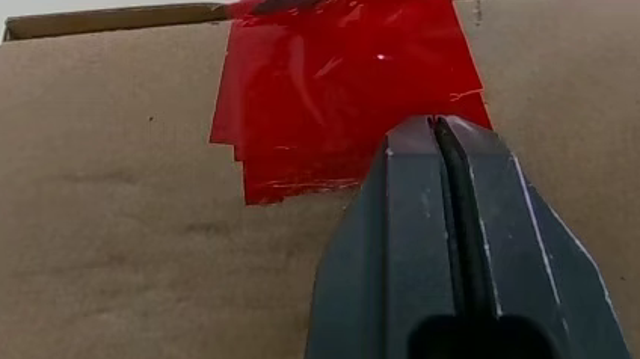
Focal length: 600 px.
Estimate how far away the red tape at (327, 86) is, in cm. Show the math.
Physical size ~ 5.0 cm
Endpoints: (216, 109), (470, 57)
Size in the image = sqrt((470 - 216)**2 + (109 - 57)**2) = 259 px
Distance = focal length * physical size / size in the image = 600 * 5.0 / 259 = 11.6 cm
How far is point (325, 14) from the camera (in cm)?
12.4
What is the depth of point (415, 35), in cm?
12.1
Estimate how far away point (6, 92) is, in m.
0.115
